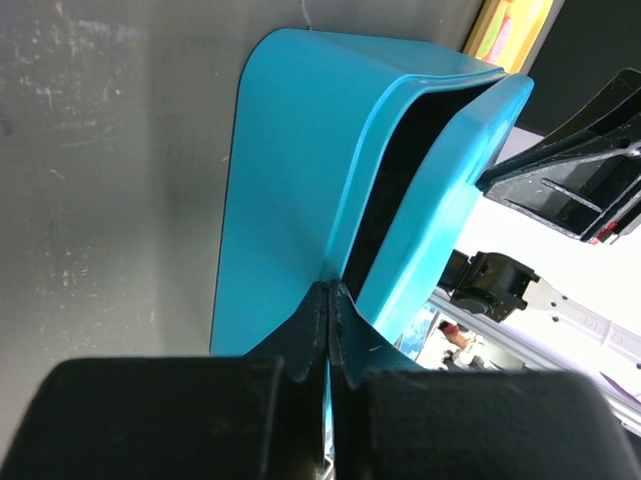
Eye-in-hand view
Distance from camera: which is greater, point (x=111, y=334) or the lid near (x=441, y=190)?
Point (x=111, y=334).
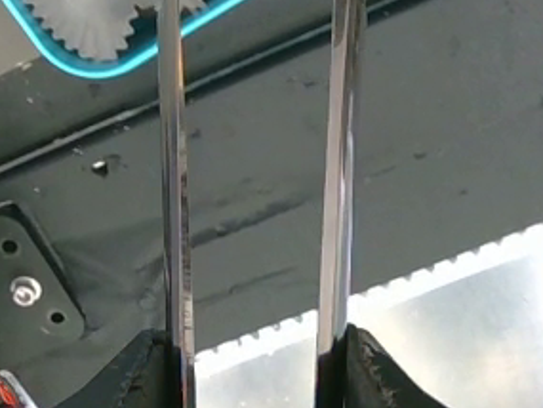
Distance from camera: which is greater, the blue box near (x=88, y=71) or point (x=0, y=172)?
Point (x=0, y=172).
